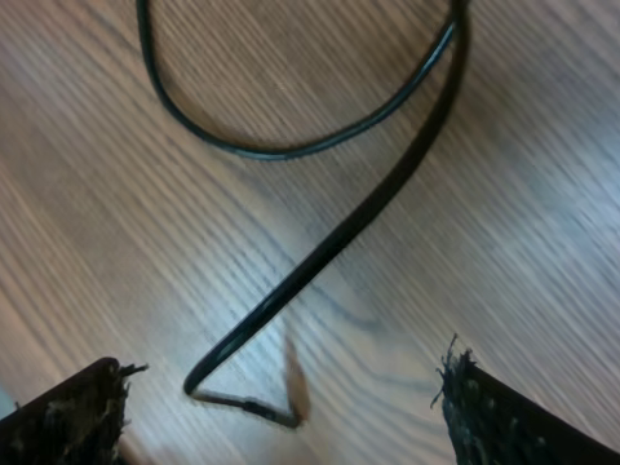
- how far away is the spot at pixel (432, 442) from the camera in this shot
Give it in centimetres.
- 20.3 cm.
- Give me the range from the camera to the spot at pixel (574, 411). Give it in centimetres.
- 18.1 cm.
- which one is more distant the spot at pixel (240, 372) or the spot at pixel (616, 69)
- The spot at pixel (240, 372).
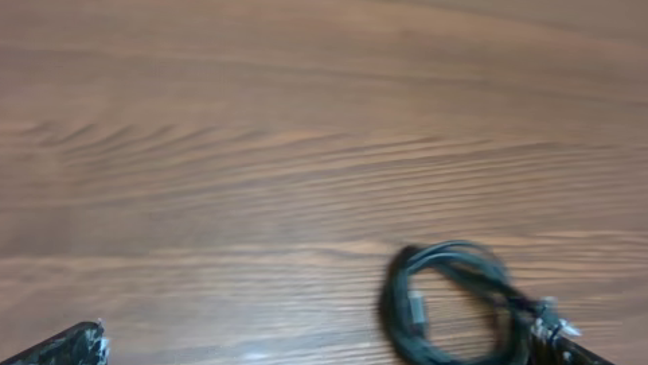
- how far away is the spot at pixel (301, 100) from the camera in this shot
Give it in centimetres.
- 44.4 cm.
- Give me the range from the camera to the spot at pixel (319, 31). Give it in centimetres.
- 52.1 cm.
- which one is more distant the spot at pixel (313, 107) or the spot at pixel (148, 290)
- The spot at pixel (313, 107).
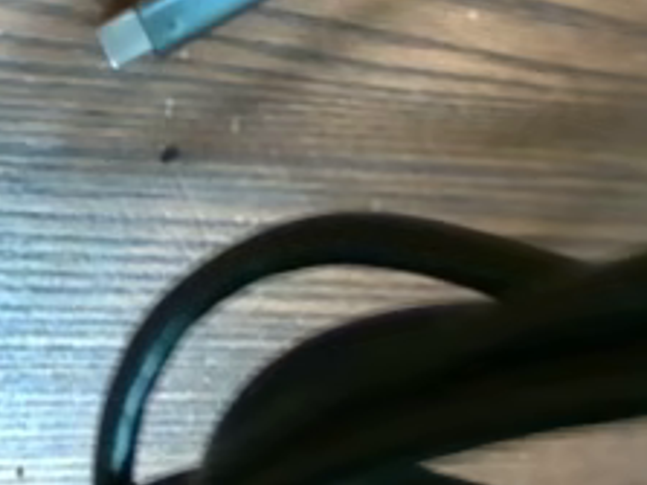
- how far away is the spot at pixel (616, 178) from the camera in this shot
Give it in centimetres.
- 20.9 cm.
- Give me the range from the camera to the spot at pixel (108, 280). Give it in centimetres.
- 18.0 cm.
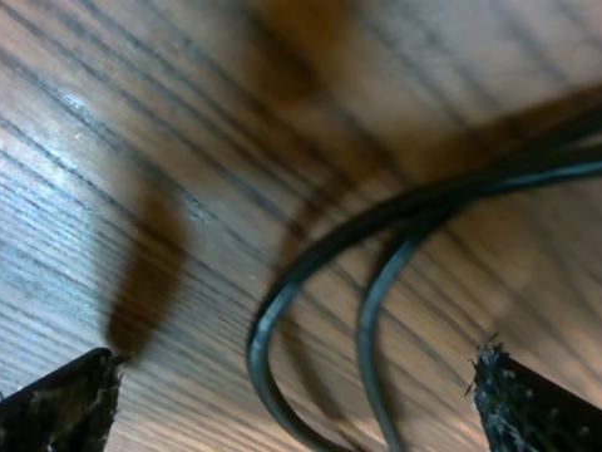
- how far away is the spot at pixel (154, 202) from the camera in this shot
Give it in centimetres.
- 7.7 cm.
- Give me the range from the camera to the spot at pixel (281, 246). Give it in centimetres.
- 8.3 cm.
